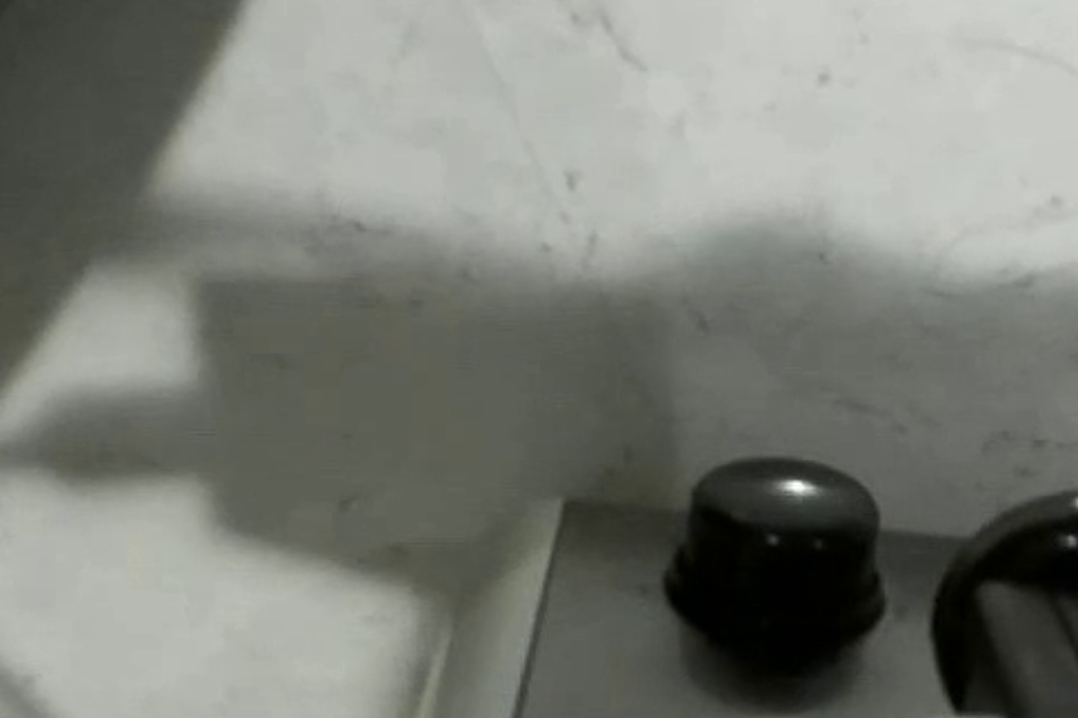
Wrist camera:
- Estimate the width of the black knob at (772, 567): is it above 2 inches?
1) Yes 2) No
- 2)
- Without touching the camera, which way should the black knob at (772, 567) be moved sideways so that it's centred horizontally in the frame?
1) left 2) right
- 1)
